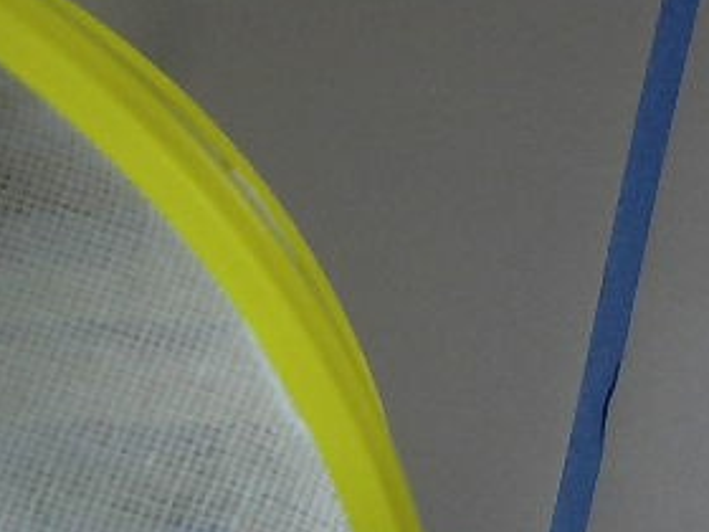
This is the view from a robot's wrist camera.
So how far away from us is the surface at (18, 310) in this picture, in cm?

Approx. 15.8 centimetres

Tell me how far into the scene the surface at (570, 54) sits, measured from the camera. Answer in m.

Approx. 0.318 metres

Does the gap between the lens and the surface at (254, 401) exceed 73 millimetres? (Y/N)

Y

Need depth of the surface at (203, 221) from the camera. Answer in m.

Approx. 0.122 metres

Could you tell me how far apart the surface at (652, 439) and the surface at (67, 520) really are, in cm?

Approx. 20.9 centimetres

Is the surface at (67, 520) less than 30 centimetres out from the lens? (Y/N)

Y

